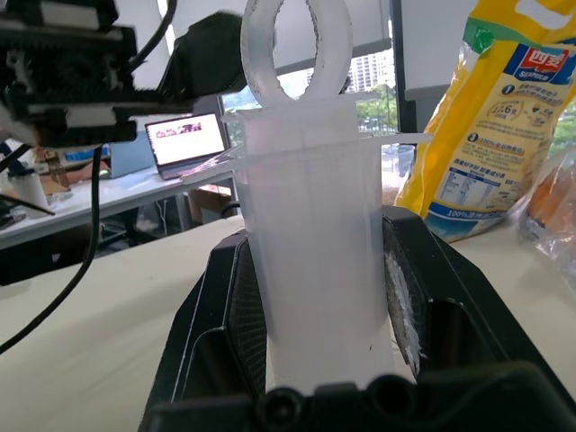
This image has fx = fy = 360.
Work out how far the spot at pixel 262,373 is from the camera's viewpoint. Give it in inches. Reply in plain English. The z-distance from the camera to the spot at pixel 262,373 is 3.0 inches.
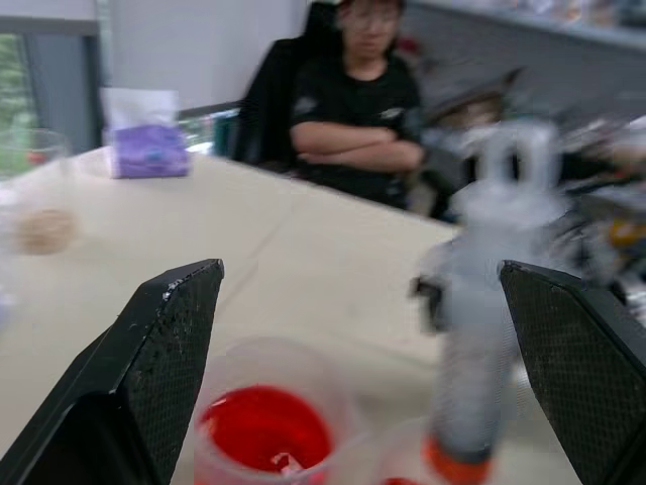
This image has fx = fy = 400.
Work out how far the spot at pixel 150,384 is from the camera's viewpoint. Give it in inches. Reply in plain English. The z-distance from the camera to the spot at pixel 150,384 is 2.5 inches.
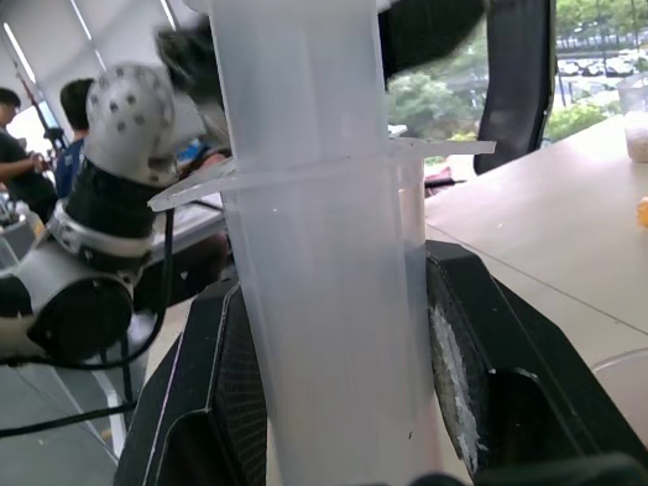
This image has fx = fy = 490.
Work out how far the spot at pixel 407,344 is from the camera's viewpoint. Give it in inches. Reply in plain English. The z-distance from the camera to the spot at pixel 407,344 is 3.3 inches.
